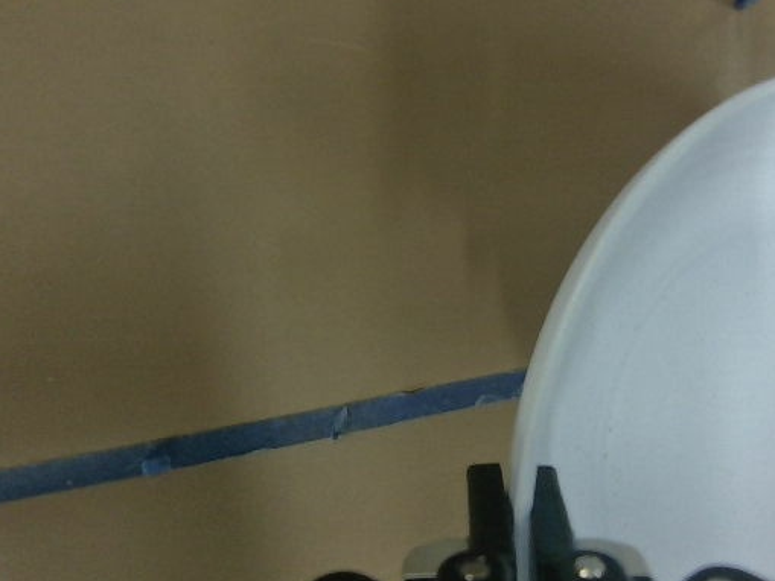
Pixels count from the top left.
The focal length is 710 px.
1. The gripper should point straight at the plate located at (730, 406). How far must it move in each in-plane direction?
6.3 centimeters to the right; 1.3 centimeters up
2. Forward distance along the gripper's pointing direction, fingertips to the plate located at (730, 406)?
About 3.5 centimeters
